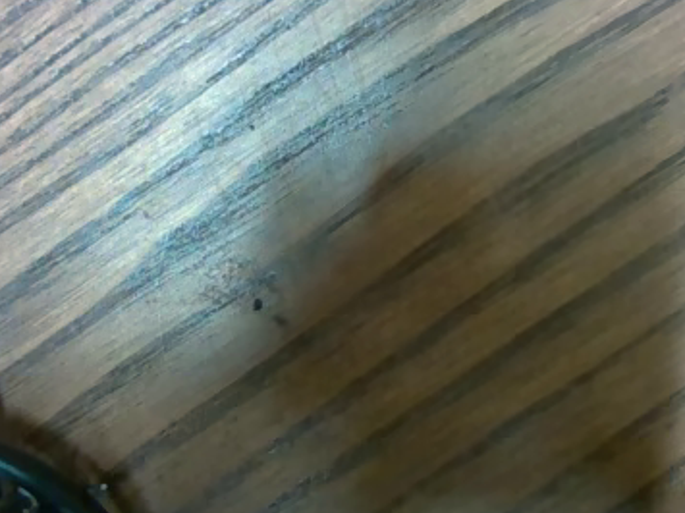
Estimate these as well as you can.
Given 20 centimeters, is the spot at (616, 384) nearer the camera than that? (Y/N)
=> Y.
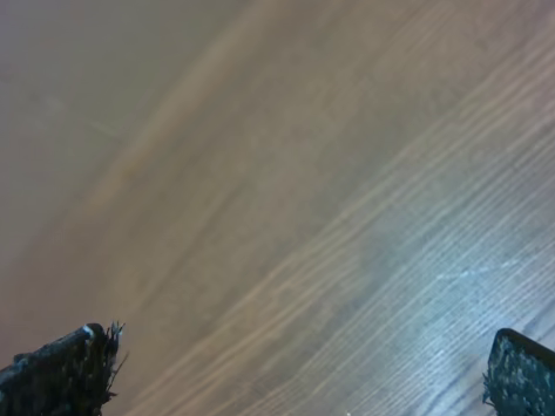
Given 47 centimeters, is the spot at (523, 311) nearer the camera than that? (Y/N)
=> Y.
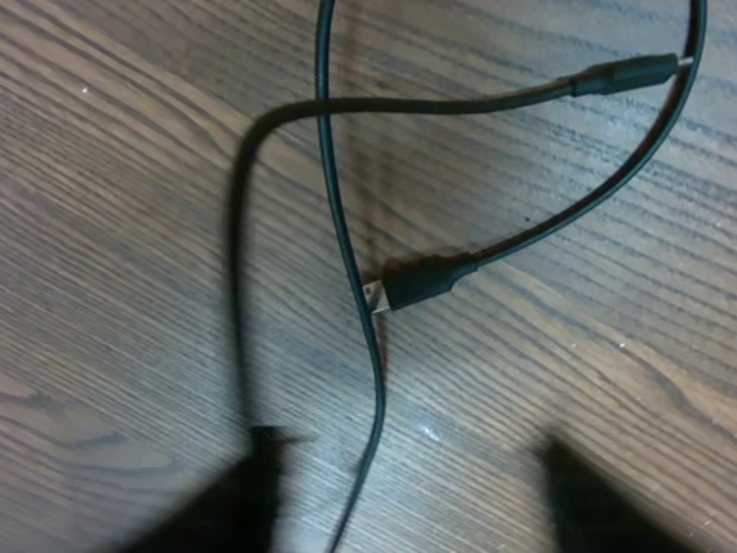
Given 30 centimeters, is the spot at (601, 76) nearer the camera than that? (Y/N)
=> Y.
